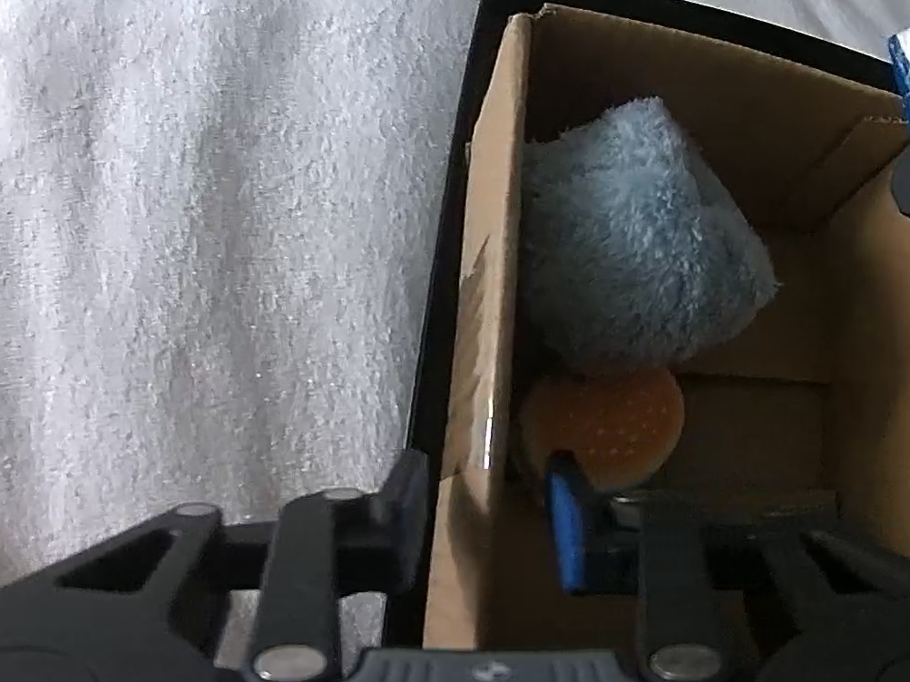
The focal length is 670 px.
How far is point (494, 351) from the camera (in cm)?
13.7
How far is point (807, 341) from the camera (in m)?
0.240
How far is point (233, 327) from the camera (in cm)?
22.6
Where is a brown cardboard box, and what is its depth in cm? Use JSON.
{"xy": [856, 390], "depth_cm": 21.7}
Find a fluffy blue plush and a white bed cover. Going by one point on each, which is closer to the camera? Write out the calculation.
Fluffy blue plush: pixel (644, 267), depth ≈ 15.8 cm
White bed cover: pixel (115, 79), depth ≈ 26.8 cm
Comparison: 15.8 < 26.8
Closer to the camera: fluffy blue plush
